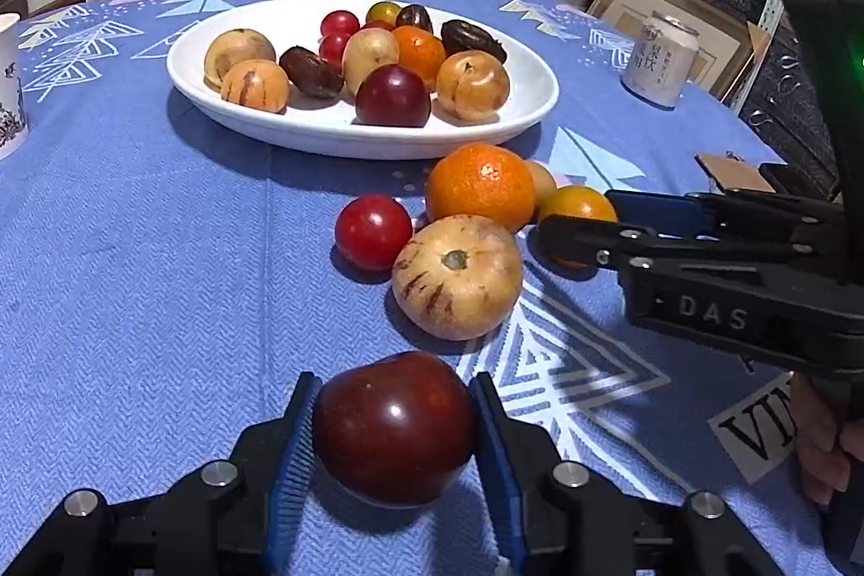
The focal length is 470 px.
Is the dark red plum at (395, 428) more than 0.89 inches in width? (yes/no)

Yes

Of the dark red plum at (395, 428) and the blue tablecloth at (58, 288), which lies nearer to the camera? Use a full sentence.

Of the dark red plum at (395, 428) and the blue tablecloth at (58, 288), the one in front from the camera's view is the dark red plum.

